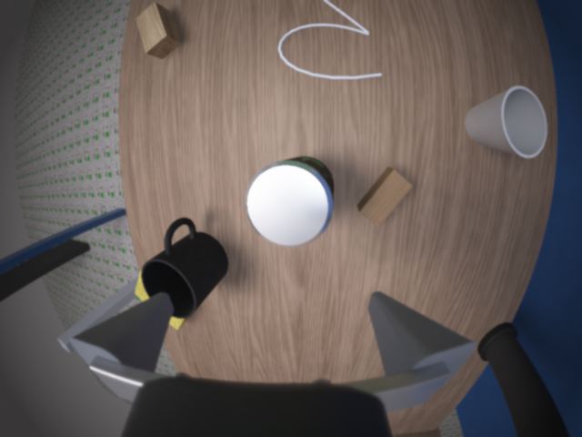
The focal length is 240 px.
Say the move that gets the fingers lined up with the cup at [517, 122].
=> 0.276 meters to the right, 0.107 meters up
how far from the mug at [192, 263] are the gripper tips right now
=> around 0.204 meters
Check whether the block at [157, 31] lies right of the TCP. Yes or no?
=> no
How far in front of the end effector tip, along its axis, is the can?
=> around 0.103 meters
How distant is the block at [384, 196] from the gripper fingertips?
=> around 0.196 meters
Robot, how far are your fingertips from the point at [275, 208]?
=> around 0.105 meters
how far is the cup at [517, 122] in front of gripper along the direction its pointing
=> around 0.122 meters
